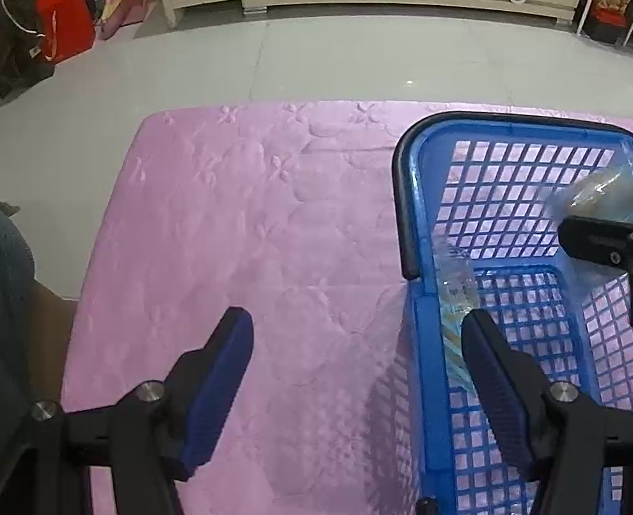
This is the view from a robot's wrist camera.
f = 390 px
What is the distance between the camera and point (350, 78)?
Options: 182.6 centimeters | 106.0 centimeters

106.0 centimeters

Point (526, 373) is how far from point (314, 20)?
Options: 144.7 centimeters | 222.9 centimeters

144.7 centimeters

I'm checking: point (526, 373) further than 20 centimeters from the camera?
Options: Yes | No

No

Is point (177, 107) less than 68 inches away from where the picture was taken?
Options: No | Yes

Yes

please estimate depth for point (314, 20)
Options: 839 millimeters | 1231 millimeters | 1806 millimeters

1231 millimeters

